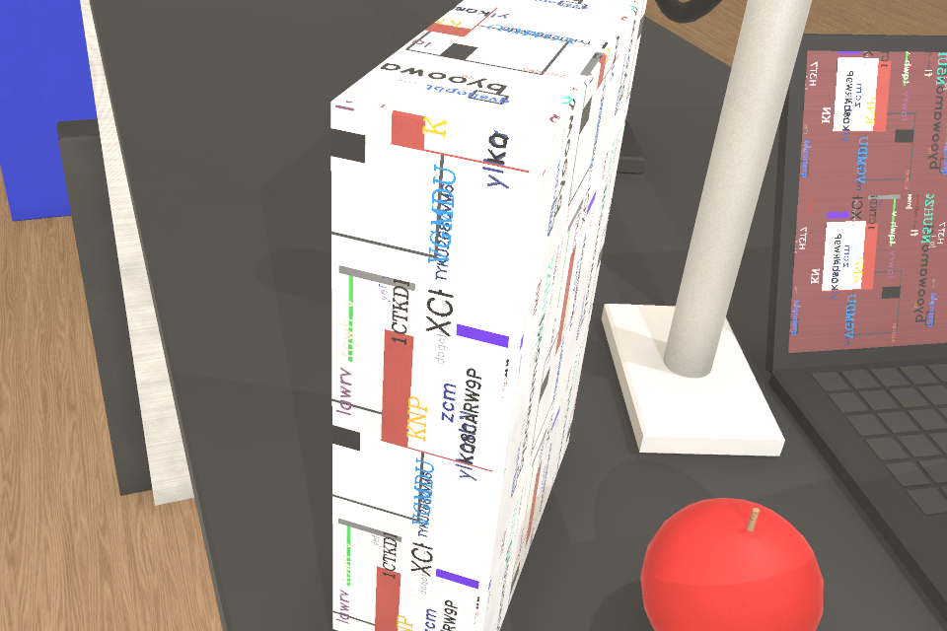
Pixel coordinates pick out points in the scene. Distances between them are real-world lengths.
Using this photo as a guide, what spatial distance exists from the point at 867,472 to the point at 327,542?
0.882 ft

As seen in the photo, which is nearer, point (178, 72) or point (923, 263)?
point (923, 263)

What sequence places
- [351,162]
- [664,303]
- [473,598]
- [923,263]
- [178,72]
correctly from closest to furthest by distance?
[351,162], [473,598], [923,263], [664,303], [178,72]

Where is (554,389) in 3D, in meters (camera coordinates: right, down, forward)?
(0.032, 0.030, 0.379)

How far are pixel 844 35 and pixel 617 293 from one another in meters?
0.20

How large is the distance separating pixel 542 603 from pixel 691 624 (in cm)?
7.4

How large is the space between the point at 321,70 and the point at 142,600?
916 mm

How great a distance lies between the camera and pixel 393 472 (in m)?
0.31

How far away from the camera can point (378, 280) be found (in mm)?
274

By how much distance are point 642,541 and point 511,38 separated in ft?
0.81

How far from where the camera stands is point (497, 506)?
306 millimetres

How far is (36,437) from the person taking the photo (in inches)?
67.52

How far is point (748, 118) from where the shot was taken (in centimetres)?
44.2

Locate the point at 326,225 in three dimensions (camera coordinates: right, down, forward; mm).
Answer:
(-104, -64, 668)

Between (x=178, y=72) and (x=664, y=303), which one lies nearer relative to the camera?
(x=664, y=303)

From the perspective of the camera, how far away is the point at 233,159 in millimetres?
744

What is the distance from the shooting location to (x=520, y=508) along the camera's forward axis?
14.23 inches

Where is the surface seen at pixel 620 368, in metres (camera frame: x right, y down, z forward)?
(0.083, 0.030, 0.536)

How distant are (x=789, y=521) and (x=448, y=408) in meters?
0.24

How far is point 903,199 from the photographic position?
0.54m

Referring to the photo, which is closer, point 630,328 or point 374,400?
point 374,400

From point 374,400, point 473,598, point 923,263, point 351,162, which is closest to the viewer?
point 351,162

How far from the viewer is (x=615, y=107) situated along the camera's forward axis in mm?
351
